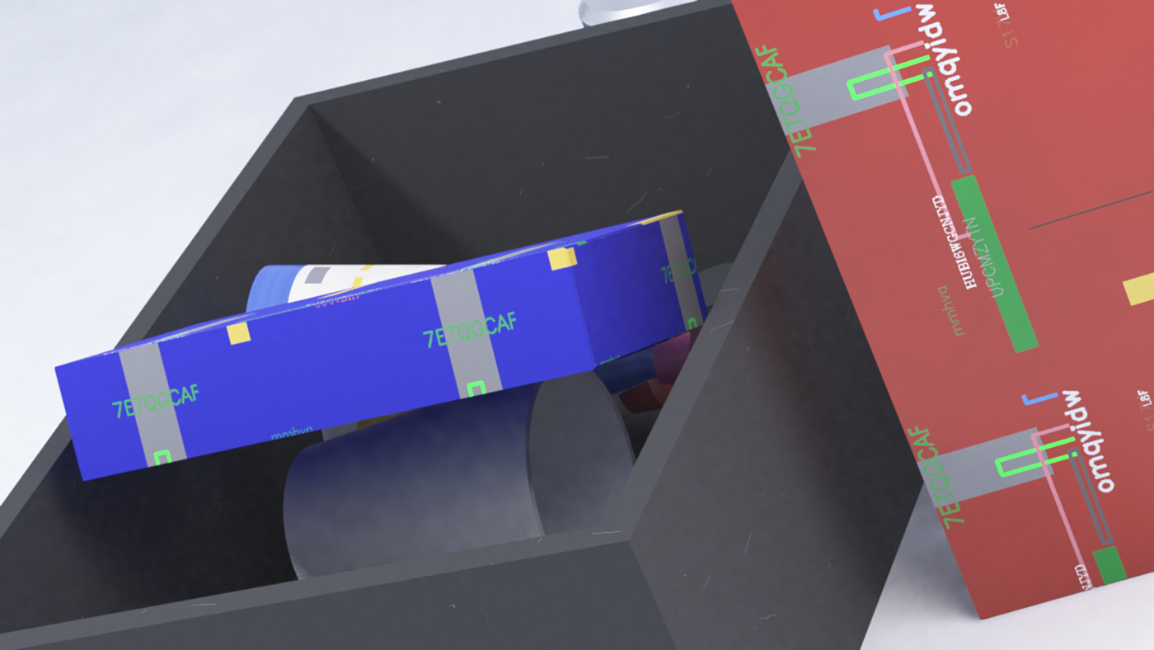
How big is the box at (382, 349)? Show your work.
Actual size ≈ 21.1 cm
Edge pixels: (68, 423), (697, 275)
Size in pixels = √((697 − 68)² + (423 − 275)²) = 646 px
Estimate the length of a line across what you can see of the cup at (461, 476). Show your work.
Actual size ≈ 12.2 cm
Edge pixels: (284, 514), (630, 440)
Size in pixels = √((630 − 284)² + (514 − 440)²) = 354 px
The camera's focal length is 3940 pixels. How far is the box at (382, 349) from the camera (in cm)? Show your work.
Distance = focal length × actual size / size in pixels = 3940 × 21.1 / 646 = 128.7 cm
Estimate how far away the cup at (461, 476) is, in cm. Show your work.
Distance = focal length × actual size / size in pixels = 3940 × 12.2 / 354 = 135.8 cm
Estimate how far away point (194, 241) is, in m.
1.437
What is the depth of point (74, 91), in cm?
202.0
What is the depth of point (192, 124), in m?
1.910
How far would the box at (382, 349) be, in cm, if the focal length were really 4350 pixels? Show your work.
Distance = focal length × actual size / size in pixels = 4350 × 21.1 / 646 = 142.1 cm
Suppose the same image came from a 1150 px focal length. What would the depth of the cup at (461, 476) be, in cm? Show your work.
Distance = focal length × actual size / size in pixels = 1150 × 12.2 / 354 = 39.6 cm
